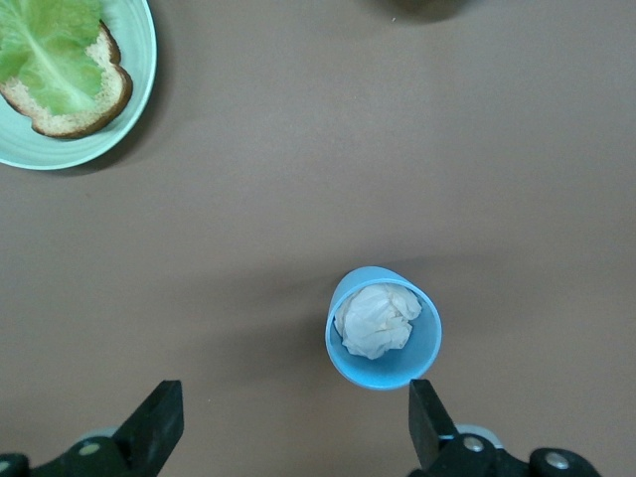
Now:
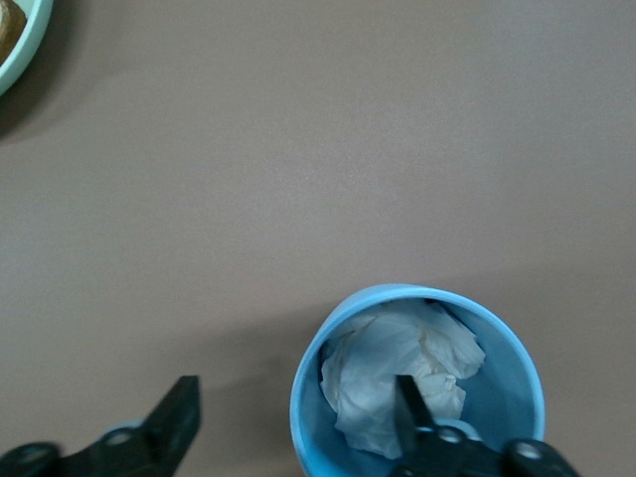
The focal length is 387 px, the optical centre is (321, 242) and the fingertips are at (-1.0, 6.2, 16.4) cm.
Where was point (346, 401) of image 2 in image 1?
[347, 331]
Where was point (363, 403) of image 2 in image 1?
[356, 332]
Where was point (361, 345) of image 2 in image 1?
[356, 301]
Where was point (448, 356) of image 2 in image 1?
[404, 307]
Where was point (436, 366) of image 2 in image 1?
[397, 312]
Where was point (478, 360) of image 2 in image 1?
[418, 310]
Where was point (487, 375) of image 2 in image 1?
[422, 320]
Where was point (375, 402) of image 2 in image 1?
[363, 332]
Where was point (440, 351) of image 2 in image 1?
[400, 304]
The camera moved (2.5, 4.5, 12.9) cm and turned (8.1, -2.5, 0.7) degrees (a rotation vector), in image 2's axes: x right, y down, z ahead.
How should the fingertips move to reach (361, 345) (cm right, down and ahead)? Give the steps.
In image 1: (356, 301)
Lens distortion: small
Corrected for the turn = (356, 301) rotated by (-8.1, 2.5, -0.7) degrees = (376, 359)
Parallax in x = 376 - 361 = 15 px
Pixels from centre = 376 - 321 = 55 px
Depth = (focal length * move right - pixels from centre * move ahead) / parallax = (387 * 2.5 - 55 * 12.9) / 15 = (967.5 - 709.5) / 15 = 258 / 15 = 17.2 cm
Right of the camera = (x - centre x) * depth / focal length = (361 - 321) * 17.2 / 387 = 1.8 cm
Down from the camera = (y - centre y) * depth / focal length = (345 - 242) * 17.2 / 387 = 4.6 cm
From the fingertips = (right, down, depth) - fingertips = (1.8, 4.6, 17.2) - (-1.0, 6.2, 16.4) = (2.8, -1.6, 0.8) cm
Is that point where the fingertips would close? maybe
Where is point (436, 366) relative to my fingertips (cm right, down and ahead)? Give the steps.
In image 1: (397, 312)
Lens distortion: small
Corrected for the turn = (397, 312) rotated by (-8.1, 2.5, -0.7) degrees = (419, 370)
Parallax in x = 419 - 436 = -17 px
Pixels from centre = 419 - 321 = 98 px
Depth = (focal length * move right - pixels from centre * move ahead) / parallax = (387 * 2.5 - 98 * 12.9) / (-17) = (967.5 - 1264.2) / (-17) = -296.7 / (-17) = 17.5 cm
Right of the camera = (x - centre x) * depth / focal length = (436 - 321) * 17.5 / 387 = 5.2 cm
Down from the camera = (y - centre y) * depth / focal length = (366 - 242) * 17.5 / 387 = 5.6 cm
From the fingertips = (right, down, depth) - fingertips = (5.2, 5.6, 17.5) - (-1.0, 6.2, 16.4) = (6.2, -0.6, 1.1) cm
Is that point where the fingertips would close? no
